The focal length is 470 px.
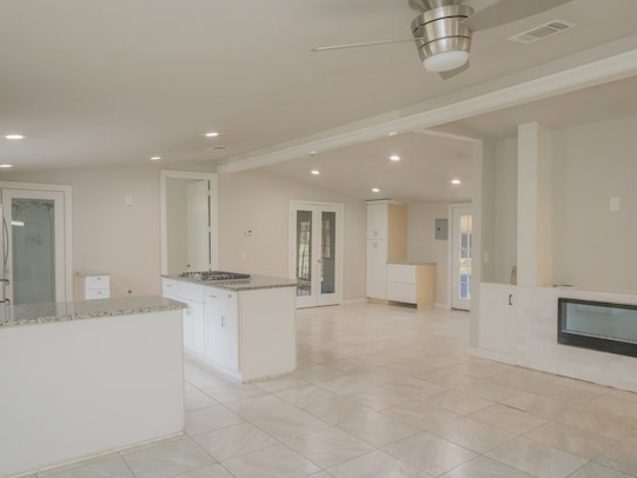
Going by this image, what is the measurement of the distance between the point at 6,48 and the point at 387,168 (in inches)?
218

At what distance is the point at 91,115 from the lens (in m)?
3.21

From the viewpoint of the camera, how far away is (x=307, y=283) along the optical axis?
29.0ft

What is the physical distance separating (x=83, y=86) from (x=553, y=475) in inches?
134

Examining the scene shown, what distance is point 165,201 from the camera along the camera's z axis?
6911 millimetres

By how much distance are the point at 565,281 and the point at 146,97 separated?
14.6ft

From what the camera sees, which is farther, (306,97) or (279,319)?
(279,319)

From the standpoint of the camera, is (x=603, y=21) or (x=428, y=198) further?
(x=428, y=198)

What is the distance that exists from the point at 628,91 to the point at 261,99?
2.93m

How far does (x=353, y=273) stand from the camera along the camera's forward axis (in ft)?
31.0

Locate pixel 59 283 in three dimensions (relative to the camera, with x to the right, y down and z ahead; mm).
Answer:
(-3410, 581, 6091)

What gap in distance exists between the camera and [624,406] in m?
3.77

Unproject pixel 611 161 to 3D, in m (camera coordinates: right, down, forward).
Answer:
(2.90, -0.76, 4.68)

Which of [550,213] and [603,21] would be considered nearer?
[603,21]

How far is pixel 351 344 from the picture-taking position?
19.3 feet

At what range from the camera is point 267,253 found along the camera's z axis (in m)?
8.24

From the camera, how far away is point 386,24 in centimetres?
216

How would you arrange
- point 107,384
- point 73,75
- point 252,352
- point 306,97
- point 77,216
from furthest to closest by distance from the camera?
1. point 77,216
2. point 252,352
3. point 306,97
4. point 107,384
5. point 73,75

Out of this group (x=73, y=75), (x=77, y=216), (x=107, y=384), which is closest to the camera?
(x=73, y=75)

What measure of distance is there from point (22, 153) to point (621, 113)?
18.6 feet

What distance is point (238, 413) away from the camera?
3585 mm

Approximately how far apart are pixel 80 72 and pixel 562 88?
286cm

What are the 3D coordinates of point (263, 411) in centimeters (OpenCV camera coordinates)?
(-43, 134, 363)
